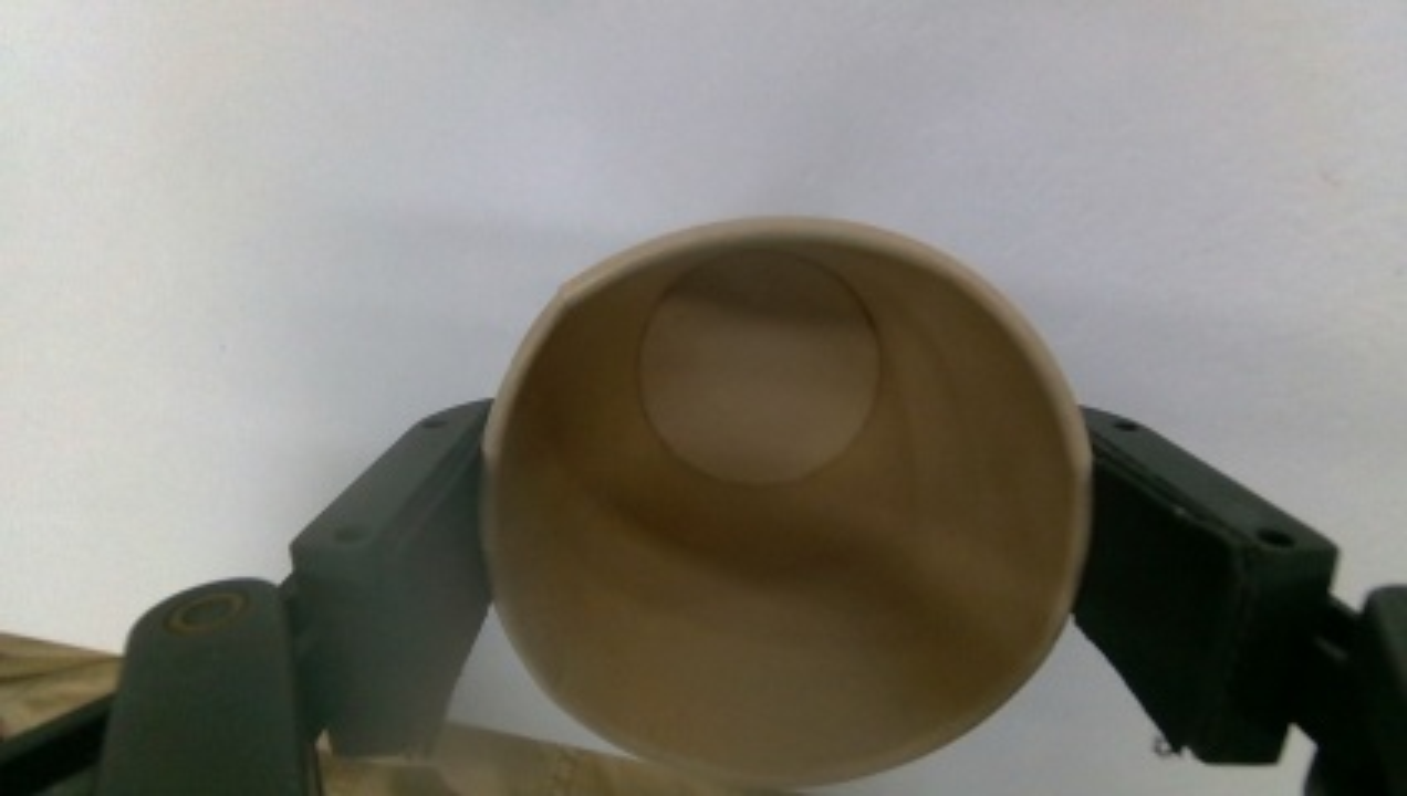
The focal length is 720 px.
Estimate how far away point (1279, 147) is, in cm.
15.1
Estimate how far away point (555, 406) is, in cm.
10.0
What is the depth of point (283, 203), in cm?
16.0
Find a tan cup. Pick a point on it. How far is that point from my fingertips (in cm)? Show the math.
Where the fingertips would meet: at (759, 439), depth ≈ 11.2 cm
Tan cup: at (788, 449), depth ≈ 16.7 cm
Ahead = object depth − fingertip depth = 16.7 − 11.2 = 5.5 cm
Right of the fingertips ≈ 1.1 cm
Down from the fingertips ≈ 0.6 cm
Distance = √(ahead² + right² + down²) = √(5.5² + 1.1² + 0.6²) = 5.6 cm
